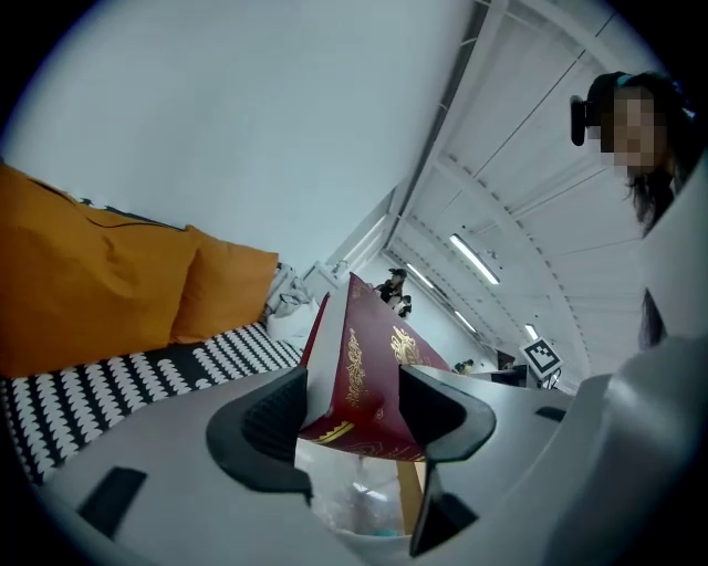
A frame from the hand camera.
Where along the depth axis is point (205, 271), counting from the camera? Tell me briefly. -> Looks like 400 mm.
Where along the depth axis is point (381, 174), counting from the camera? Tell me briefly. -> Looks like 1368 mm.
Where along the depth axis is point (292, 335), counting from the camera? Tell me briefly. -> Looks like 855 mm.
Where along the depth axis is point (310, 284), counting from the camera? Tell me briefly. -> Looks like 1723 mm.
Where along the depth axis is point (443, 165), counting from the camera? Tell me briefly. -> Looks like 1642 mm.
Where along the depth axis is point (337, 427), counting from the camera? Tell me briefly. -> Looks like 82 mm.
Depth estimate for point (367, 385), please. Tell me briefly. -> 101 mm from the camera.
